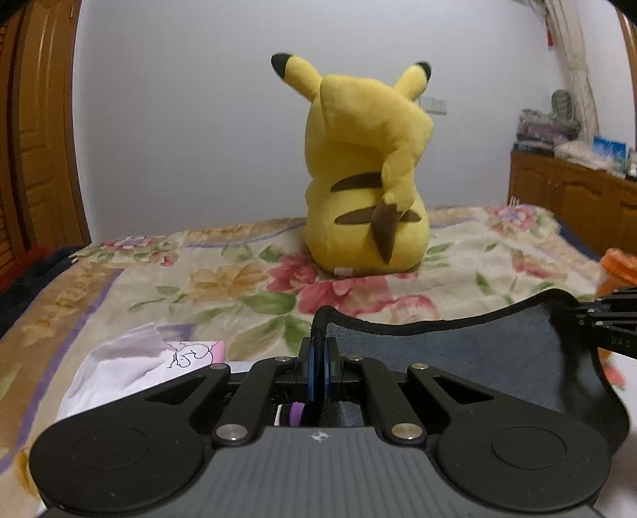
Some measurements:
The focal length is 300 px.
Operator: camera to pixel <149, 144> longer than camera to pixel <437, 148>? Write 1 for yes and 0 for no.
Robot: 0
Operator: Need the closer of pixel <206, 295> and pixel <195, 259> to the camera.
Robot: Pixel <206, 295> is closest.
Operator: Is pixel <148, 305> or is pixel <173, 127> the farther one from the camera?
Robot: pixel <173, 127>
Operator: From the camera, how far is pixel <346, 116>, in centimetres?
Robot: It's roughly 39.6 cm from the lens.
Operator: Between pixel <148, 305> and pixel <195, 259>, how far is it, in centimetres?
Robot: About 17.9 cm.
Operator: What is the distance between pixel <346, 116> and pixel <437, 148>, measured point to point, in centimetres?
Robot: Roughly 125.9 cm in a straight line.
